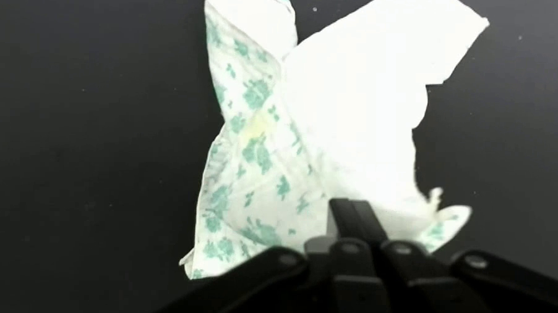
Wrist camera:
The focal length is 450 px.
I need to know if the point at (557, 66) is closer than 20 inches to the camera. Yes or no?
Yes
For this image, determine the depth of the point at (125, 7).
About 312 millimeters
